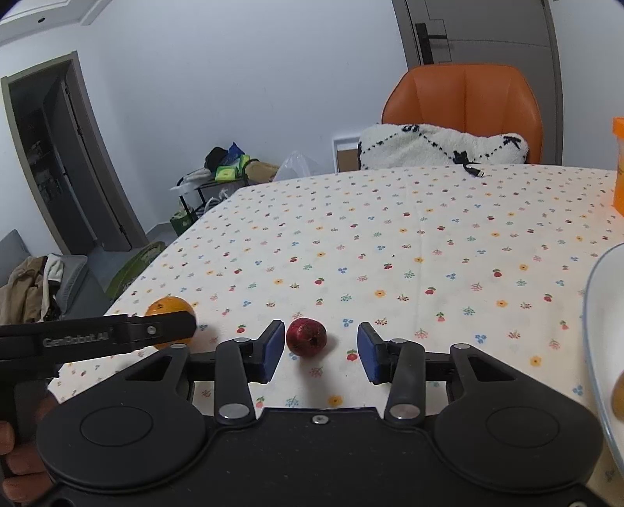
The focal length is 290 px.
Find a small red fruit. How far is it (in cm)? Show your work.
Position in the image: (306, 335)
Edge pixels: (306, 318), (306, 357)
Size in the image = 357 − 318 = 39 px
Actual size ≈ 2.4 cm
Distance from the camera = focal length × actual size / size in the image = 290 × 2.4 / 39 = 17.8 cm
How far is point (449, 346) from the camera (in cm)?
15.4
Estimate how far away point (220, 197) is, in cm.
178.2
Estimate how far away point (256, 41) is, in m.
1.306
